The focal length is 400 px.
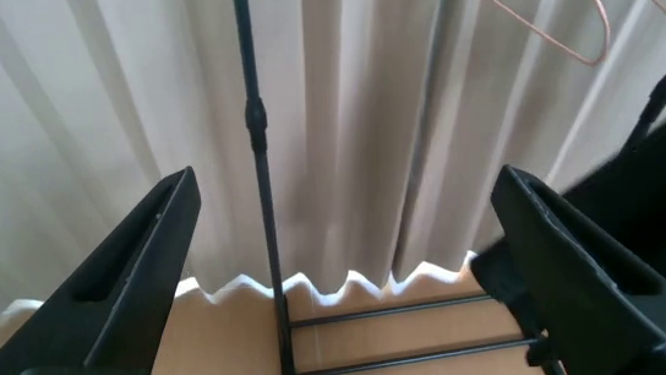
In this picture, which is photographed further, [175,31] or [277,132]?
[277,132]

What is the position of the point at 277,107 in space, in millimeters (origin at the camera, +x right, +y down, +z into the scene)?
(-122, -174, 872)

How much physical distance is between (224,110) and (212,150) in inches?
4.92

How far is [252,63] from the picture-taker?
0.571 meters

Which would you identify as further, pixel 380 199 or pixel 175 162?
pixel 380 199

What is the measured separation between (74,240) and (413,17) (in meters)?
1.070

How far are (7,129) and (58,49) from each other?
24.9cm

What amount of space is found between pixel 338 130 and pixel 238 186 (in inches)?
12.32

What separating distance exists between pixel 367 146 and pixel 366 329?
599 mm

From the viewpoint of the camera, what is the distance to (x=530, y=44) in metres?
0.837

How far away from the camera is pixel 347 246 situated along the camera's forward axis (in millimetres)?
1248

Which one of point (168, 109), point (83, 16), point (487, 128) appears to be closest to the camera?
point (83, 16)

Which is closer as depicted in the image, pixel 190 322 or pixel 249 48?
pixel 249 48

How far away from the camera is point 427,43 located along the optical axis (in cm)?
78.3

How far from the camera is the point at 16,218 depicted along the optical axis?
1022mm

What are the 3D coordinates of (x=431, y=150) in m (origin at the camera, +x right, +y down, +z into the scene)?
(0.235, -0.090, 0.975)

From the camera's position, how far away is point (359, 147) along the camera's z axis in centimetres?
100.9

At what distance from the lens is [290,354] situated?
45.68 inches

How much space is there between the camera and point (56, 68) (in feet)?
2.525

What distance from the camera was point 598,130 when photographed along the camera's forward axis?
3.635ft

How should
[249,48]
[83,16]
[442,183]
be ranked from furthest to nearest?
[442,183] → [83,16] → [249,48]

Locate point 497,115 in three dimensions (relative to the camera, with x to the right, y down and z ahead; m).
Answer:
(0.383, -0.168, 0.952)

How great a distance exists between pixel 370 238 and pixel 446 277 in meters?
0.369
